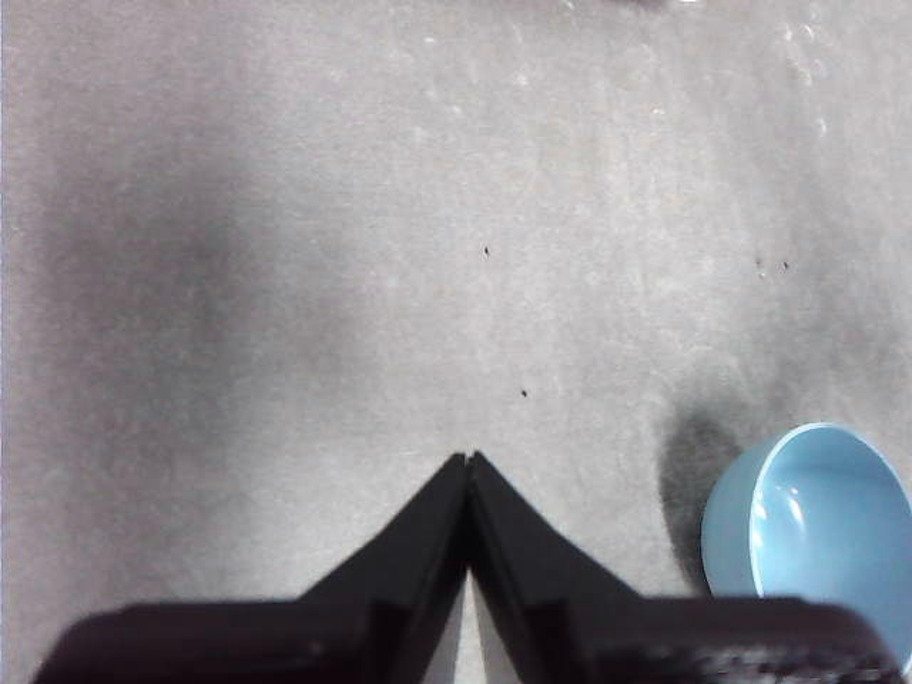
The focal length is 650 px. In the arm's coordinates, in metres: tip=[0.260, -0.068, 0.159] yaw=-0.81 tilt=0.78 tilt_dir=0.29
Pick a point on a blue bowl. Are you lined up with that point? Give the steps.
Blue bowl: pixel (812, 529)
Spot straight below the gripper: (311, 531)
Gap right in the image ≈ 0.266 m
Gap up in the image ≈ 0.005 m
Image right, in the arm's axes = (cos(yaw), sin(yaw)) = (cos(-0.81), sin(-0.81)) = (0.689, -0.724)
Image up, in the arm's axes = (-sin(yaw), cos(yaw)) = (0.724, 0.689)
Move = gap right · image right + gap up · image up = 0.266 · (0.689, -0.724) + 0.005 · (0.724, 0.689) = (0.187, -0.189) m
New position = tip + move = (0.260, -0.068) + (0.187, -0.189) = (0.447, -0.257) m
Length of the move = √(0.187² + (-0.189)²) = 0.266 m
Lined up (within 0.02 m)? 0.266 ≥ 0.02, so no
